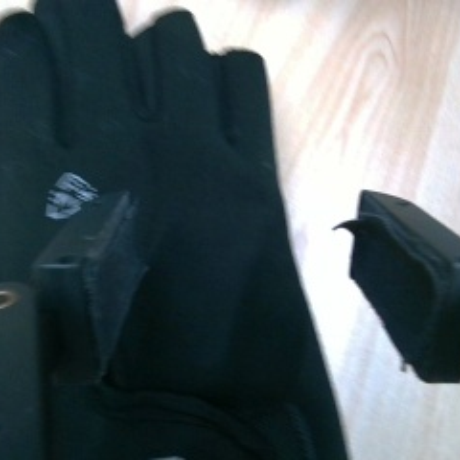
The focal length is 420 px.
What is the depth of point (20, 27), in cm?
17.0
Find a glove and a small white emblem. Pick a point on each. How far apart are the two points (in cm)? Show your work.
Glove: at (121, 112), depth ≈ 16.6 cm
Small white emblem: at (71, 192), depth ≈ 14.7 cm
Offset across the image ≈ 3.6 cm
Depth offset = 16.6 - 14.7 = 1.9 cm
Straight-line distance = √(offset across the image² + depth offset²) = √(3.6² + 1.9²) = 4.1 cm
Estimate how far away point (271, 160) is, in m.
0.164
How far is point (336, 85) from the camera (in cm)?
19.3
